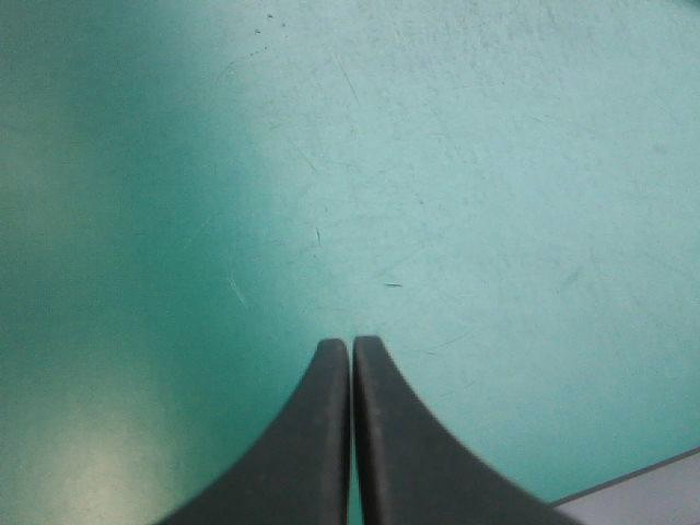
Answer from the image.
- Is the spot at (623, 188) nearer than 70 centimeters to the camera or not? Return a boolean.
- true
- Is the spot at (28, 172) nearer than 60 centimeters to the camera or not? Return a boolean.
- true
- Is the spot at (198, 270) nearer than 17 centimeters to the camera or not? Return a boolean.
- false
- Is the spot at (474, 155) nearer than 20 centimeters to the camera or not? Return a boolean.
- false
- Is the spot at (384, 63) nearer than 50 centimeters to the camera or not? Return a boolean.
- true
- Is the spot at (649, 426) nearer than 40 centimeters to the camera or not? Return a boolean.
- true
